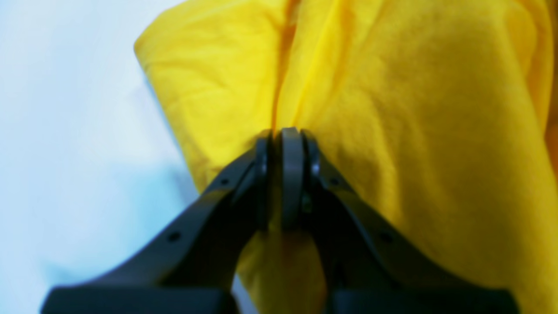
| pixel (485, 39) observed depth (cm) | 10.6 |
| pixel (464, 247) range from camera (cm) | 9.8 |
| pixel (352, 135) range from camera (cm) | 11.3 |
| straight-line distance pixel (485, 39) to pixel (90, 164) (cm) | 21.1 |
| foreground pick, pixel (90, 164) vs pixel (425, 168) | pixel (425, 168) |
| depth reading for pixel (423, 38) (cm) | 11.4 |
